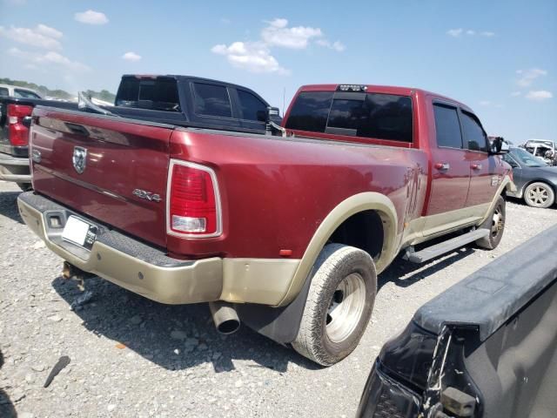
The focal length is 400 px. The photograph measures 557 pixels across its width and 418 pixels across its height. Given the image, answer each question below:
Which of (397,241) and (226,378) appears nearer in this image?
(226,378)

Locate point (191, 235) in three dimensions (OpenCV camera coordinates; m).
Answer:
(-0.41, 0.12, 1.87)

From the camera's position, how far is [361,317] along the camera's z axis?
284 cm

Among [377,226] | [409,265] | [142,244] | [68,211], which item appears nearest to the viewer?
[142,244]

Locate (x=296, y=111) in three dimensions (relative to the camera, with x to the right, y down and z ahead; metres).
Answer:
(0.20, -1.11, 4.59)

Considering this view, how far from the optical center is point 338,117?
4137 millimetres

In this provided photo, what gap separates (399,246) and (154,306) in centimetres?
207

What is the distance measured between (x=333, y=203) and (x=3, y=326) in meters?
2.41

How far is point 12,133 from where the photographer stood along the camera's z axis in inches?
191

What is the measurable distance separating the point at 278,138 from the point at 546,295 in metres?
1.42

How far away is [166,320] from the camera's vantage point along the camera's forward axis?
3.04 metres

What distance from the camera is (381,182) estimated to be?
2.80 meters

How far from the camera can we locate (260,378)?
2.49 meters

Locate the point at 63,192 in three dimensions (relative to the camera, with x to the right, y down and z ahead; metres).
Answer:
(-1.42, -0.11, 2.65)

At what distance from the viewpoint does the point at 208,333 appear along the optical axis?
2912mm

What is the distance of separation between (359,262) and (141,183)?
148 cm

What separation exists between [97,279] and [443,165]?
3314mm

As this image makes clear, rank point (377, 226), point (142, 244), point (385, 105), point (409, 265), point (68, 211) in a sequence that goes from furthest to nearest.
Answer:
1. point (409, 265)
2. point (385, 105)
3. point (377, 226)
4. point (68, 211)
5. point (142, 244)

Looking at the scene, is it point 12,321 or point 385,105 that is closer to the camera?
point 12,321

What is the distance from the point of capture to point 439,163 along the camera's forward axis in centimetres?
367

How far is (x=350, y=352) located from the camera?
2762 mm

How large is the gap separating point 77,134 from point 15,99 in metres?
3.21
